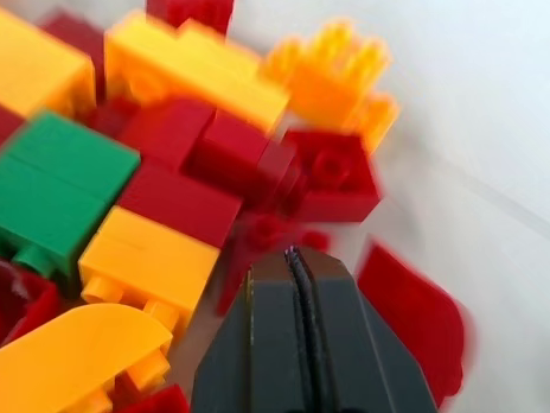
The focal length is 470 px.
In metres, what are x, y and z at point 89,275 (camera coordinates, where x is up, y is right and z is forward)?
(-0.016, -0.044, 0.108)

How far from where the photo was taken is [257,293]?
0.069 m

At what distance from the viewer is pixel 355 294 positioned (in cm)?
7.1

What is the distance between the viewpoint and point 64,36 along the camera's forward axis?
158 mm

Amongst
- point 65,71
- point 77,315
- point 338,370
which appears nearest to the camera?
point 338,370

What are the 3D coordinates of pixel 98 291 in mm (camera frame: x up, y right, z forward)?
(-19, -40, 105)

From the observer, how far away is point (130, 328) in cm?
9.8

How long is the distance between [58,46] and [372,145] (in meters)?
0.113

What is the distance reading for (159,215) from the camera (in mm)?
119

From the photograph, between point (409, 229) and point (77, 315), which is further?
point (409, 229)

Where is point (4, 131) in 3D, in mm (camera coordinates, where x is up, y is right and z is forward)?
(19, -69, 119)

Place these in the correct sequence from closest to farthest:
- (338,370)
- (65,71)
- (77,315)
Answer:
(338,370)
(77,315)
(65,71)

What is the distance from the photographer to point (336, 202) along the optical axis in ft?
0.506

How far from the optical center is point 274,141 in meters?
0.148

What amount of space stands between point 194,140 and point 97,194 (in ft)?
0.109

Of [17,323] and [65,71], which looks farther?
[65,71]

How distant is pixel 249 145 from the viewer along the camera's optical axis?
141 millimetres

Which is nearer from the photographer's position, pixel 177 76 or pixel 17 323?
pixel 17 323

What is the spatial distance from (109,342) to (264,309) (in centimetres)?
4.5

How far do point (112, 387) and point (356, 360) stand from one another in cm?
5.9

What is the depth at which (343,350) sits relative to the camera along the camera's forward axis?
61 millimetres

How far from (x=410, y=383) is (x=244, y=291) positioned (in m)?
0.029

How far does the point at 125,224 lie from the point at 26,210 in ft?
0.074
